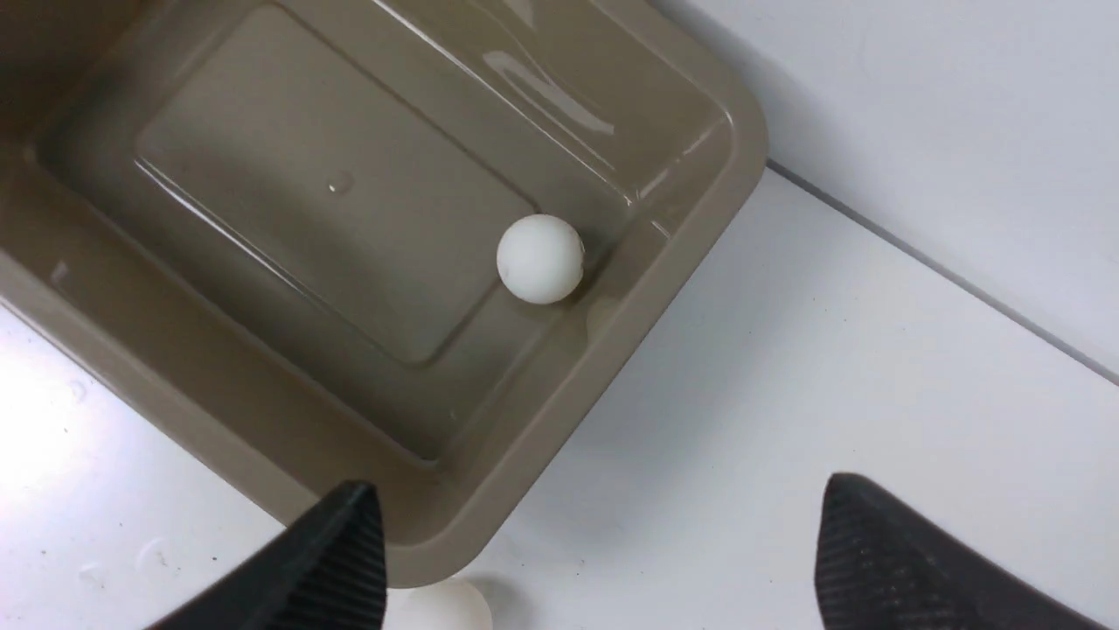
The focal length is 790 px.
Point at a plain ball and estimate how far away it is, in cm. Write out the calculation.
Pixel: (542, 243)
Endpoints: (540, 214), (540, 304)
Apparent span = 304 - 214 = 90 px
Physical span: about 3.9 cm
Distance from the camera = focal length * physical span / apparent span = 790 * 3.9 / 90 = 34.2 cm
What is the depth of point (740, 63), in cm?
34.7
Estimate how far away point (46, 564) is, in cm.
34.3
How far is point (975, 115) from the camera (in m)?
0.296
